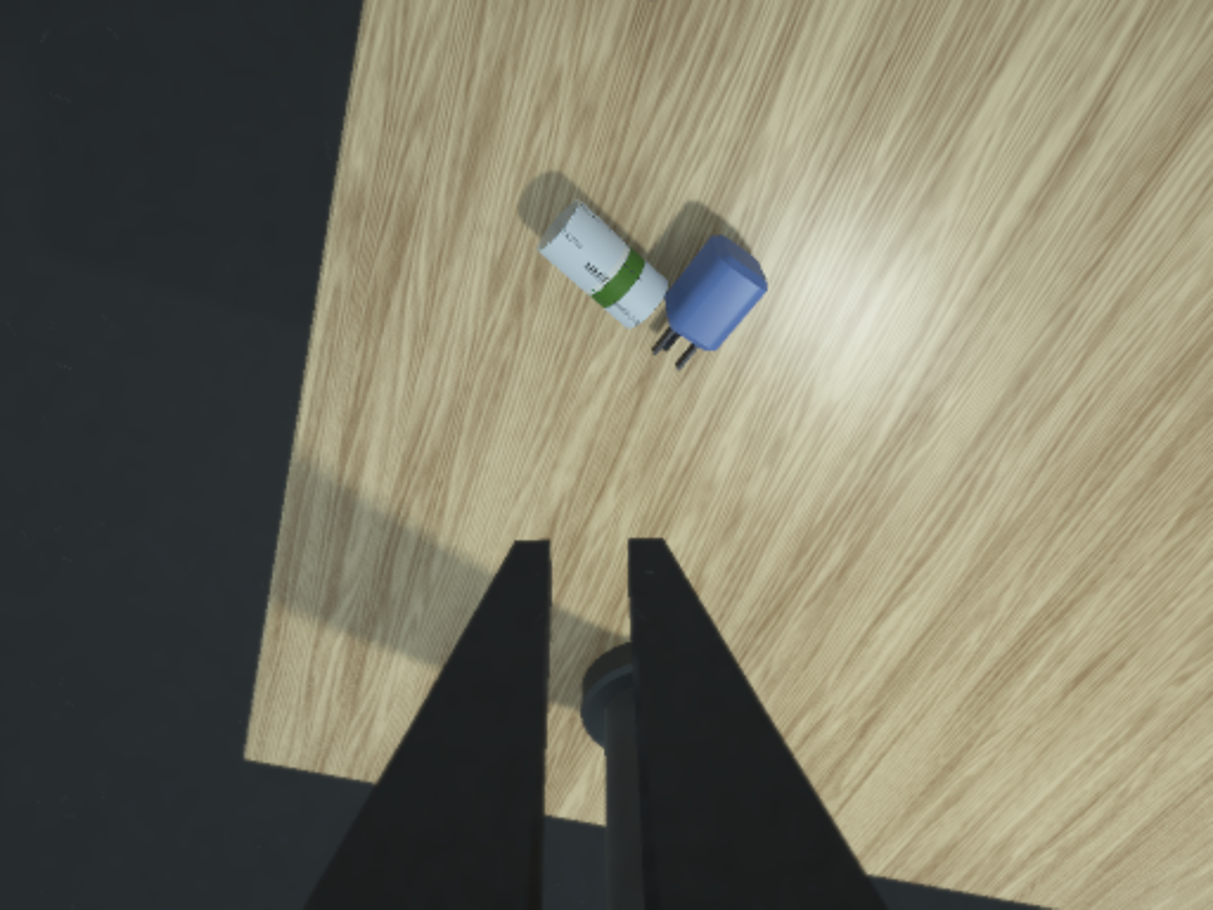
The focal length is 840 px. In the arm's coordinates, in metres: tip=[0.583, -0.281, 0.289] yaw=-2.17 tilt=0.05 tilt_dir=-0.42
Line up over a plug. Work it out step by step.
Plug: pixel (711, 297)
Where the gripper would land: (590, 214)
Gap right in the picture ≈ 0.049 m
Gap up in the picture ≈ -0.029 m
Picture right, in the arm's axes = (cos(yaw), sin(yaw)) = (cos(-2.17), sin(-2.17)) = (-0.564, -0.826)
Picture up, in the arm's axes = (-sin(yaw), cos(yaw)) = (0.826, -0.564)
Move = gap right × picture right + gap up × picture up = 0.049 × (-0.564, -0.826) + (-0.029) × (0.826, -0.564) = (-0.052, -0.024) m
New position = tip + move = (0.583, -0.281) + (-0.052, -0.024) = (0.531, -0.305) m
Distance to move = √((-0.052)² + (-0.024)²) = 0.057 m
Lined up to begin with (within 0.02 m)? 0.057 ≥ 0.02, so no
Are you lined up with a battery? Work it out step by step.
Battery: pixel (602, 264)
Where the gripper would land: (590, 214)
Gap right in the picture ≈ 0.005 m
Gap up in the picture ≈ -0.017 m
Picture right, in the arm's axes = (cos(yaw), sin(yaw)) = (cos(-2.17), sin(-2.17)) = (-0.564, -0.826)
Picture up, in the arm's axes = (-sin(yaw), cos(yaw)) = (0.826, -0.564)
Move = gap right × picture right + gap up × picture up = 0.005 × (-0.564, -0.826) + (-0.017) × (0.826, -0.564) = (-0.017, 0.005) m
New position = tip + move = (0.583, -0.281) + (-0.017, 0.005) = (0.566, -0.276) m
Distance to move = √((-0.017)² + 0.005²) = 0.018 m
Lined up (within 0.02 m)? 0.018 < 0.02, so yes
